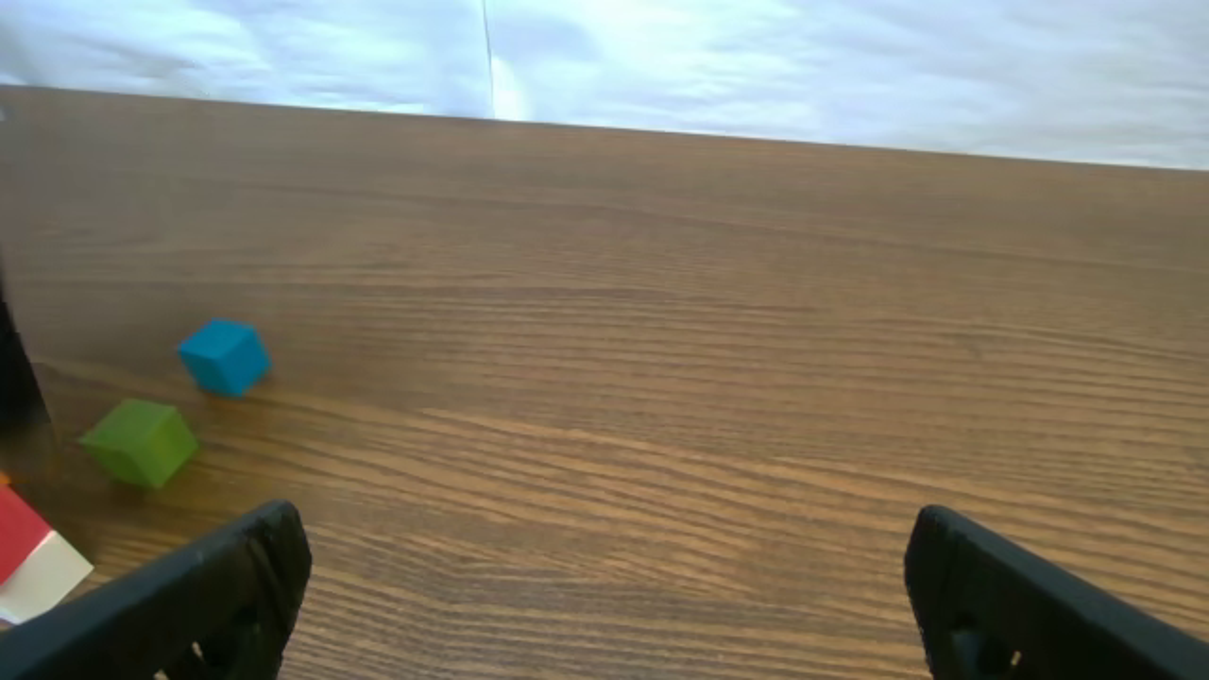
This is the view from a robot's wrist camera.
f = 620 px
1. ok so the blue cube at pixel (223, 356) and the green cube at pixel (140, 441), which one is further away from the camera in this shot
As for the blue cube at pixel (223, 356) and the green cube at pixel (140, 441), the farther away is the blue cube.
2. Tell me if the blue cube at pixel (223, 356) would slide into a 6.8 cm opening without touching the sides.
Yes.
